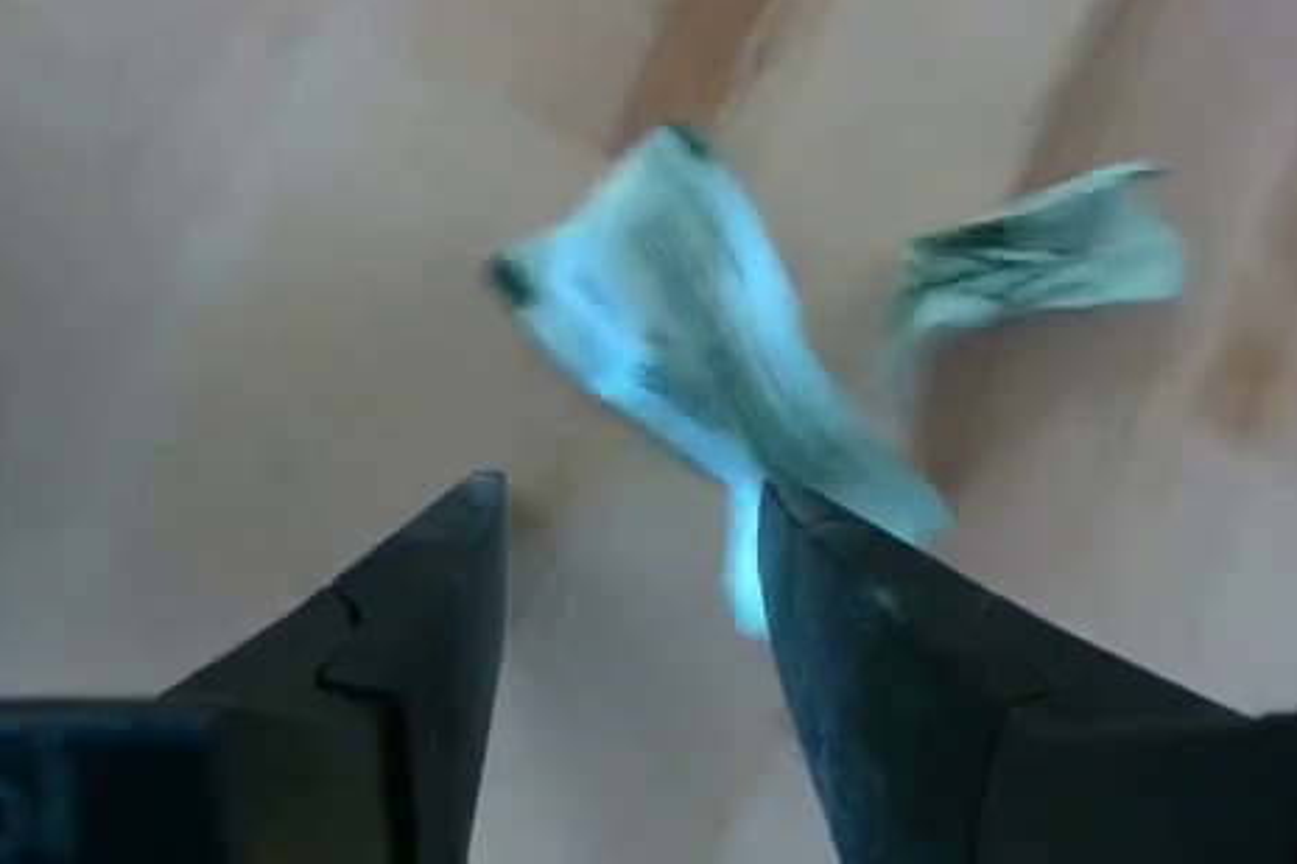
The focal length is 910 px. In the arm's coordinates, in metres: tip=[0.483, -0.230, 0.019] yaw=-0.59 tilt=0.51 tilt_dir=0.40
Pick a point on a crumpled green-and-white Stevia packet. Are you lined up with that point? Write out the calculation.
Crumpled green-and-white Stevia packet: pixel (697, 359)
Where the gripper would land: (623, 521)
Gap right in the picture ≈ 0.006 m
Gap up in the picture ≈ 0.021 m
Picture right, in the arm's axes = (cos(yaw), sin(yaw)) = (cos(-0.59), sin(-0.59)) = (0.831, -0.556)
Picture up, in the arm's axes = (-sin(yaw), cos(yaw)) = (0.556, 0.831)
Move = gap right · picture right + gap up · picture up = 0.006 · (0.831, -0.556) + 0.021 · (0.556, 0.831) = (0.017, 0.014) m
Goal = tip + move = (0.483, -0.230) + (0.017, 0.014) = (0.500, -0.216) m
Length of the move = √(0.017² + 0.014²) = 0.022 m
Lined up (within 0.02 m)? 0.022 ≥ 0.02, so no
